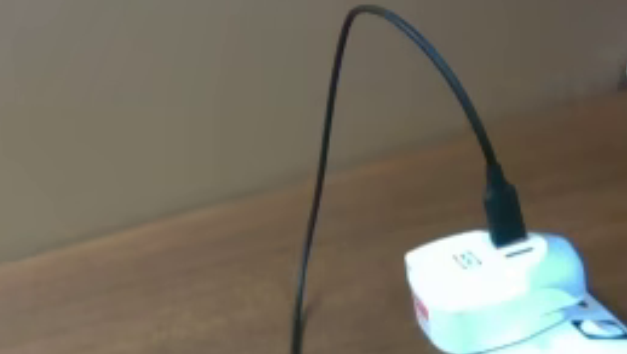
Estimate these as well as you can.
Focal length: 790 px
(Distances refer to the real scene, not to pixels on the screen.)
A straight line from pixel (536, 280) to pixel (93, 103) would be 36.0 cm long.
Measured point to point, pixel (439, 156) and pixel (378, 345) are 22.2 cm apart.
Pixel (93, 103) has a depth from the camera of 58.3 cm.
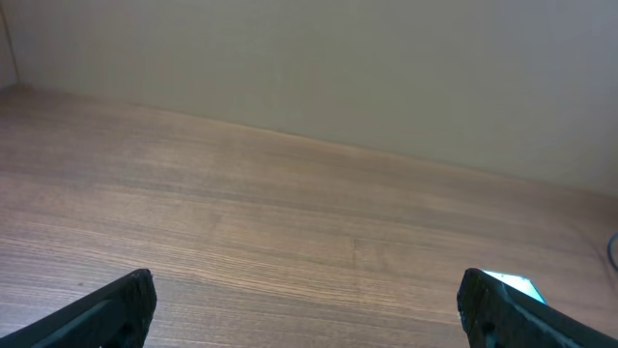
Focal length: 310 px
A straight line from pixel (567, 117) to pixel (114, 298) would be 75.8 cm long.
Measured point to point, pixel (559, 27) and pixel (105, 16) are 76.0 cm apart.
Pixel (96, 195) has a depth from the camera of 36.1 cm.
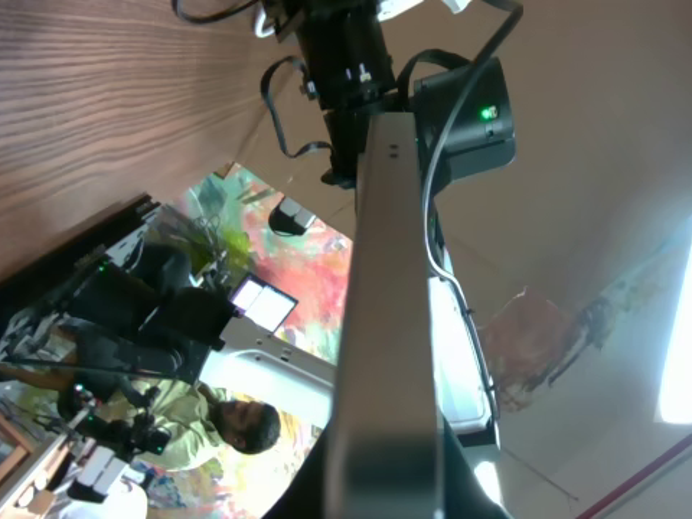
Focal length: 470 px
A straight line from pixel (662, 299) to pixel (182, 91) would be 304.1 cm long.
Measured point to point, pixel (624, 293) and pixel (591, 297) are 204.3 cm apart.
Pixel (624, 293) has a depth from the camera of 268.2 cm.
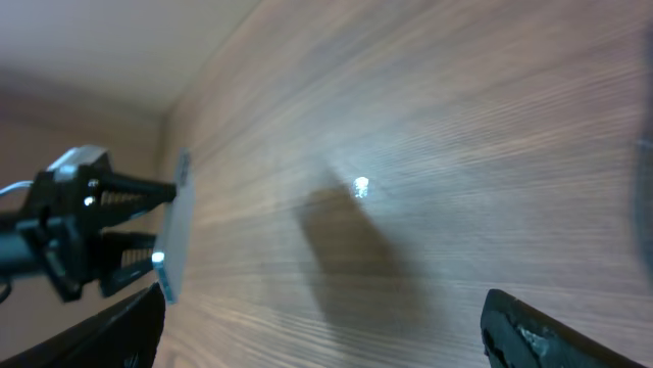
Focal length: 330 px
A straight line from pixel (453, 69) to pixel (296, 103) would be 22.1 cm long.
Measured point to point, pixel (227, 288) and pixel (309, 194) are 22.6 cm apart.
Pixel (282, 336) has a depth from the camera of 37.5 cm.
